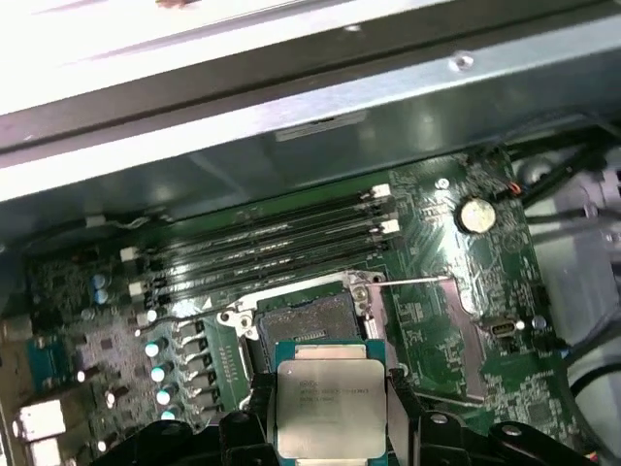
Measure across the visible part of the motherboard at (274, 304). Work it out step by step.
Physical span ≈ 30.0 cm
Edges: (31, 311), (546, 298)
Span in the image = sqrt((546 - 31)^2 + (311 - 298)^2) = 515 px
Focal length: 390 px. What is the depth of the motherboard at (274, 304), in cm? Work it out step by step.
Depth = focal length * physical span / span in the image = 390 * 30.0 / 515 = 22.7 cm
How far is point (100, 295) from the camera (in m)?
0.226
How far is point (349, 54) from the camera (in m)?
0.082
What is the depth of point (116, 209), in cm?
18.7
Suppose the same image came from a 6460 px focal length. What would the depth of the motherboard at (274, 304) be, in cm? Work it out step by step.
Depth = focal length * physical span / span in the image = 6460 * 30.0 / 515 = 376.3 cm
